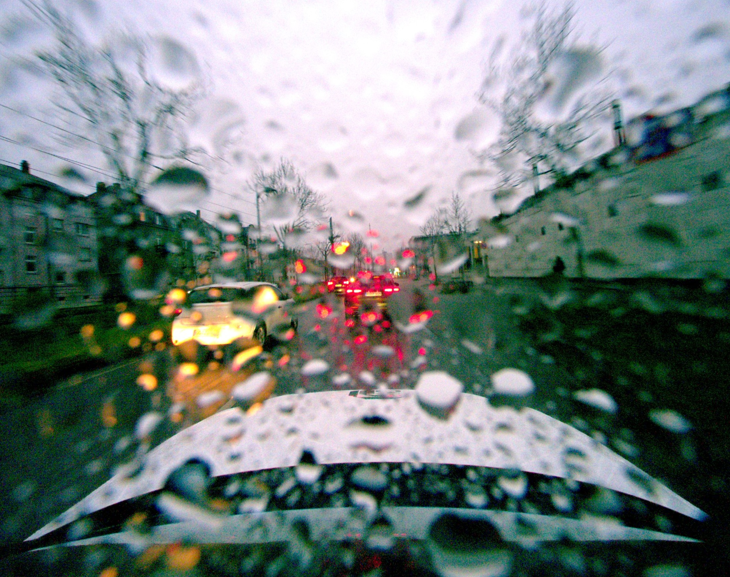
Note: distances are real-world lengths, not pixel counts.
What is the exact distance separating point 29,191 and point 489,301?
48.7 m

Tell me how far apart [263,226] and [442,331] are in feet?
47.3

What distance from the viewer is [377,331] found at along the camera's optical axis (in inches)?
371

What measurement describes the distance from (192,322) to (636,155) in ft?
23.5

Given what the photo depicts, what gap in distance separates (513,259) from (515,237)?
7.13ft

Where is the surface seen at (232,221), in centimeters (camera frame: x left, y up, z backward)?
(1482, 745, -3553)

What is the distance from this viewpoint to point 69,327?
14019 mm

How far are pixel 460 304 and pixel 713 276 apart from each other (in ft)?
28.0

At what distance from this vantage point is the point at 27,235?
35.1m

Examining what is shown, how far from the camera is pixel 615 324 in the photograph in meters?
5.76

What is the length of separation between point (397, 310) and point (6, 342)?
40.2ft

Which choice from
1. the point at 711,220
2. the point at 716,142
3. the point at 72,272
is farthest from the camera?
the point at 72,272

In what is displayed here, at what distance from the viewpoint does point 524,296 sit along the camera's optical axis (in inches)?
529

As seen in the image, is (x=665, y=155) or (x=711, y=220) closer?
(x=665, y=155)

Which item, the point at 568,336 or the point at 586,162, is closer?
the point at 586,162

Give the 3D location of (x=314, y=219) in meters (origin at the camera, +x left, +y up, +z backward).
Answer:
(3.53, 4.74, -21.94)

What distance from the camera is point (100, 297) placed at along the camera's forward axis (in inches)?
1697

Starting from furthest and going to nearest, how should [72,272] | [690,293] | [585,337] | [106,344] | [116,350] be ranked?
1. [72,272]
2. [690,293]
3. [106,344]
4. [116,350]
5. [585,337]

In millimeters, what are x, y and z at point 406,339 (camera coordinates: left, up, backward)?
(-1217, -1445, -9242)

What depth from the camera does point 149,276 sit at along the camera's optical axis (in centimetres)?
5154

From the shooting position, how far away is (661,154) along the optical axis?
3.38 m

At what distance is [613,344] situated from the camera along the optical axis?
454 centimetres
